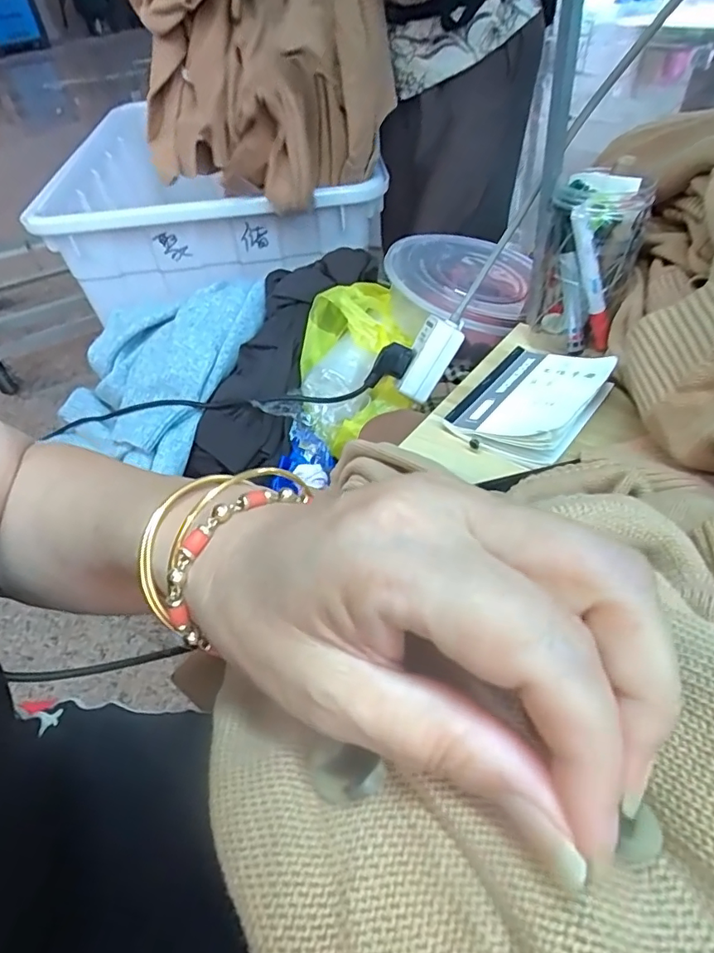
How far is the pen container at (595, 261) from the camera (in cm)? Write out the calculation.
Opposite edges: (619, 173), (567, 352)
Physical span ≈ 17.6 cm
Span in the image = √((619 − 567)² + (352 − 173)²) = 186 px
Focal length ≈ 540 px
Depth = focal length × physical span ÷ span in the image = 540 × 17.6 ÷ 186 = 51.1 cm
